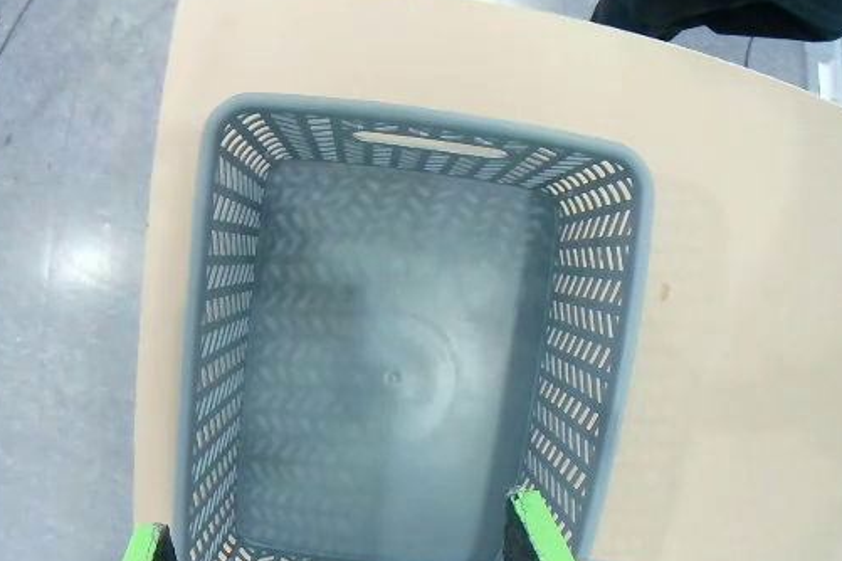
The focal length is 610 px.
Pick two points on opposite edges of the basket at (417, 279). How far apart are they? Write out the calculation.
Real size ≈ 22.0 cm
Edges: (186, 370), (619, 413)
Size in pixels = √((619 - 186)² + (413 - 370)²) = 435 px
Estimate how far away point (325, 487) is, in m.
0.425
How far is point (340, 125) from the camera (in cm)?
29.5
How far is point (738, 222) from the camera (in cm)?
39.2
